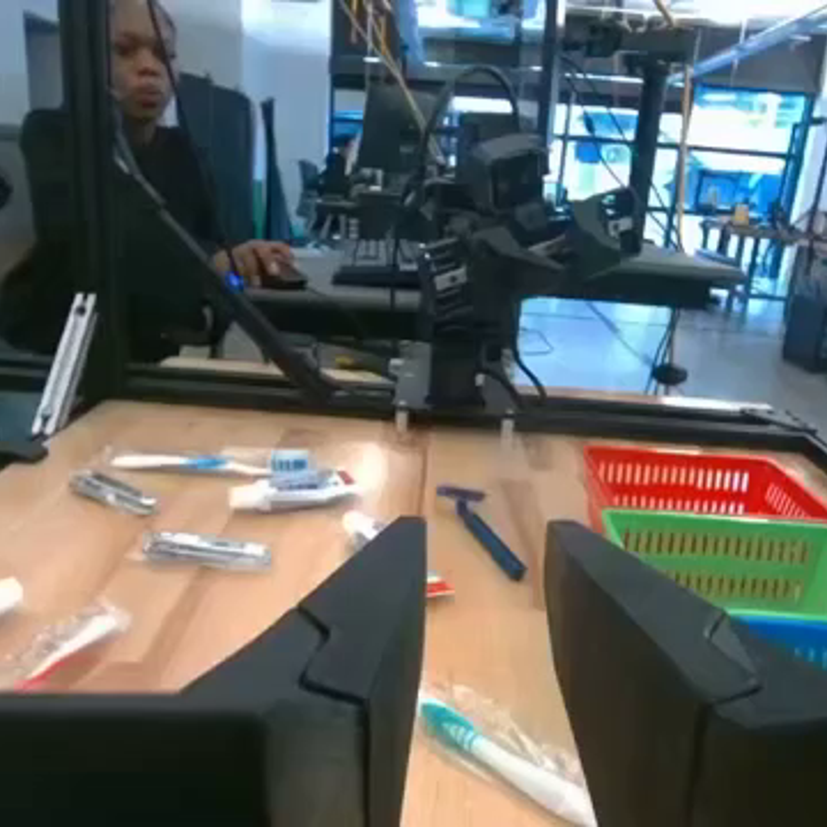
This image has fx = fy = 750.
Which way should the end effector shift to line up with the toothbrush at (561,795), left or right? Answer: Right, that's it.
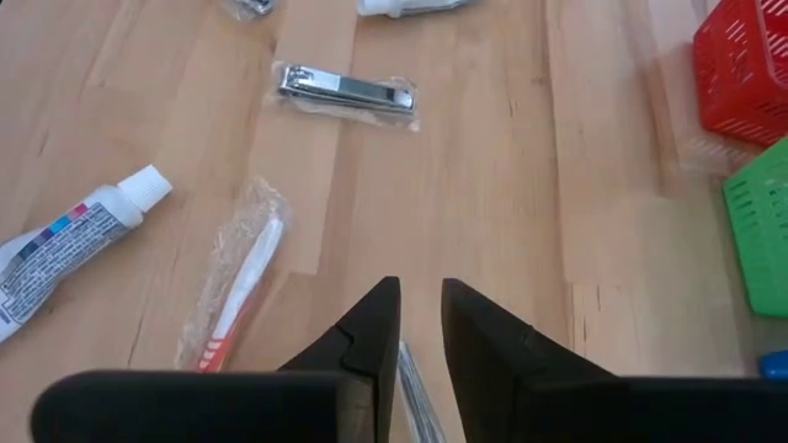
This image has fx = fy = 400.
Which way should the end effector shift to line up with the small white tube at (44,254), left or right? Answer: Left, that's it.
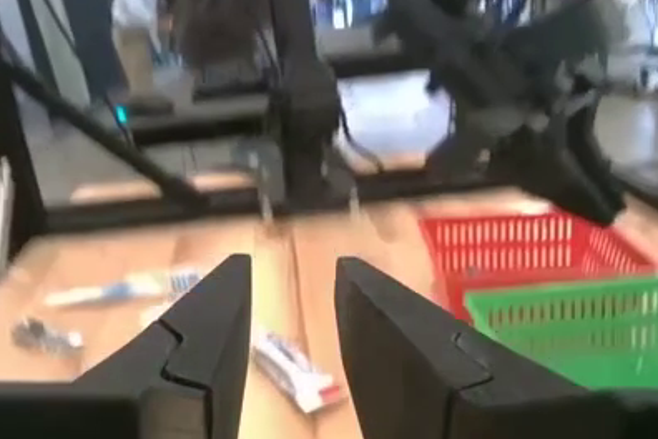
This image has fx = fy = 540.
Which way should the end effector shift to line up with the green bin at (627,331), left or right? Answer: Right, that's it.
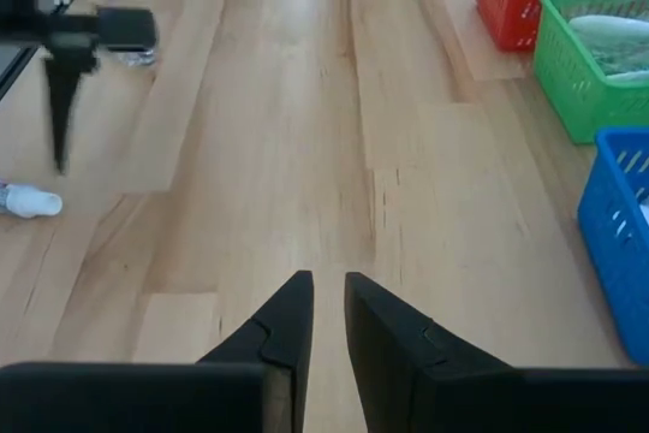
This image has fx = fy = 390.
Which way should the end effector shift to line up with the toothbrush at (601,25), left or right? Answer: Right, that's it.
